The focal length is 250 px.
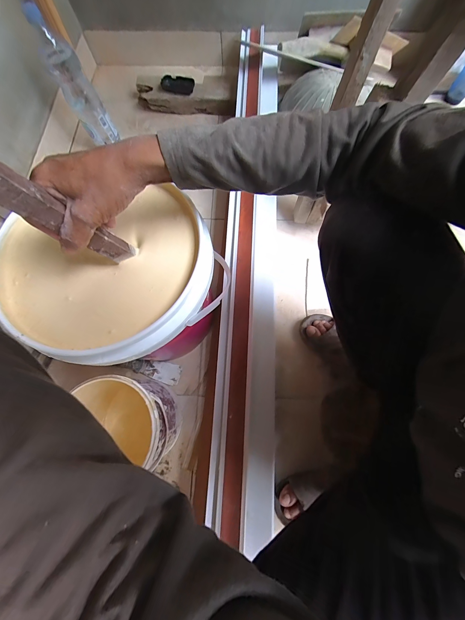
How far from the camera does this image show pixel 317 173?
0.839 feet

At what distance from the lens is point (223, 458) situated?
50.4cm

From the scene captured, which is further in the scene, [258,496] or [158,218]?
[258,496]

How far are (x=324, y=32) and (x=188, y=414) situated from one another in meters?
1.240

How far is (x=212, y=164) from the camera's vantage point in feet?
0.780

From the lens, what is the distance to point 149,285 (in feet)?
1.139

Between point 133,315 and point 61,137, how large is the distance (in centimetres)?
82.8

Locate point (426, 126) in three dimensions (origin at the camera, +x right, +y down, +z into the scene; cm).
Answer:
(16.9, -16.0, 20.4)

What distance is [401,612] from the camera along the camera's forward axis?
0.259 meters

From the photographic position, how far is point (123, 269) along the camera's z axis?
35.7 cm

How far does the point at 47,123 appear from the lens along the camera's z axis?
29.18 inches

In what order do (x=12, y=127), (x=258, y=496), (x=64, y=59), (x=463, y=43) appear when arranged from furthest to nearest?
(x=12, y=127)
(x=64, y=59)
(x=258, y=496)
(x=463, y=43)

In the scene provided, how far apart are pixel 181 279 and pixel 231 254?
0.281 metres

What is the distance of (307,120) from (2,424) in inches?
12.27

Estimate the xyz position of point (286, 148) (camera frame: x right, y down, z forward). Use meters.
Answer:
(0.054, -0.162, 0.241)

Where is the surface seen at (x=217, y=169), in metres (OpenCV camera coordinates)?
(-0.015, -0.141, 0.244)

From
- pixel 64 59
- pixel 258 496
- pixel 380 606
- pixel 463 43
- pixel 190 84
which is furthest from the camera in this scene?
pixel 190 84

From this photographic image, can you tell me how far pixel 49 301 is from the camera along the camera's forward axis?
0.345 metres

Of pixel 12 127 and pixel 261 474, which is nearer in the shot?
pixel 261 474

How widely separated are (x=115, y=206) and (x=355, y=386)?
0.600 metres

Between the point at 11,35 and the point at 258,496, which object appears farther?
the point at 11,35

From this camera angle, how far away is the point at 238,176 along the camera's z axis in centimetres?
25.6

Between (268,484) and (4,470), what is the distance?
53.1cm
